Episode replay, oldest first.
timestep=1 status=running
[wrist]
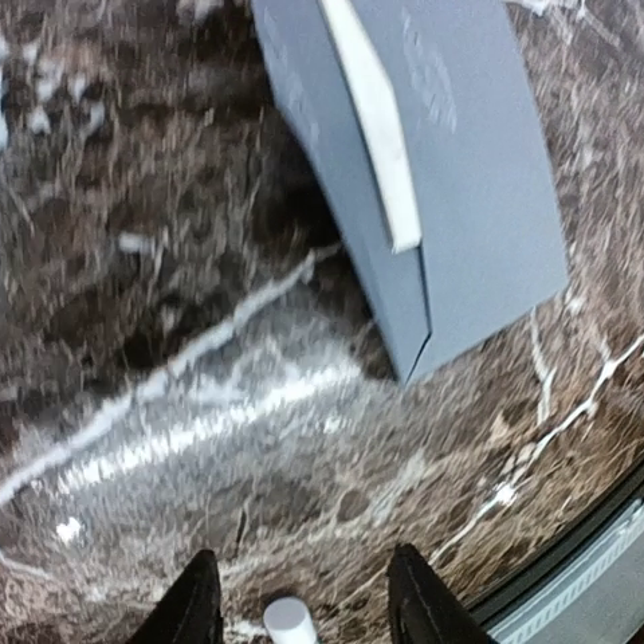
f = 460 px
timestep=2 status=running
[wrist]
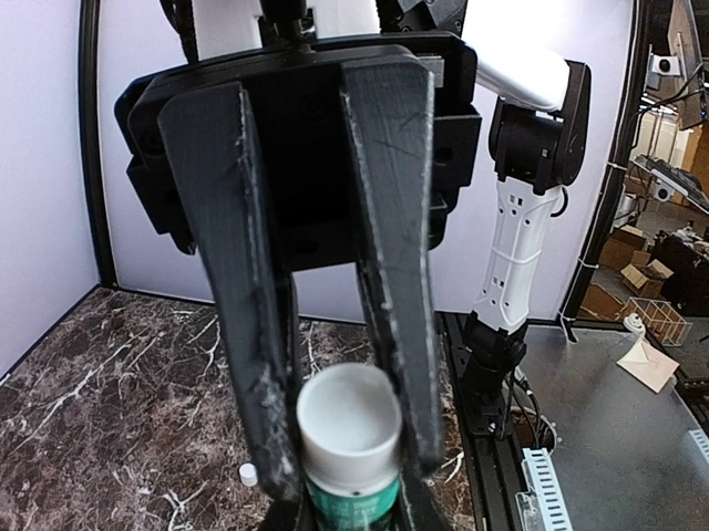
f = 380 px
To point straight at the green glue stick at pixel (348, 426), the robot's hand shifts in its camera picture up.
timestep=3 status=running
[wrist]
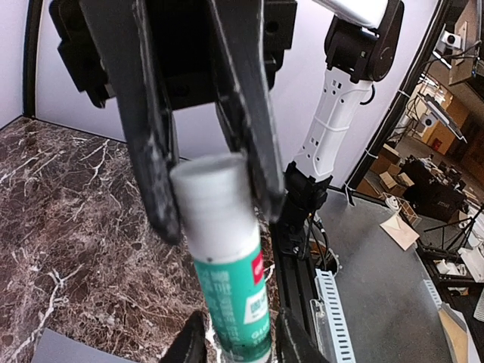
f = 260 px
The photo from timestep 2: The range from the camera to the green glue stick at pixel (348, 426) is 6cm.
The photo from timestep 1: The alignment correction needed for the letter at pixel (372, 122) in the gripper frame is 2cm to the right and 9cm up.
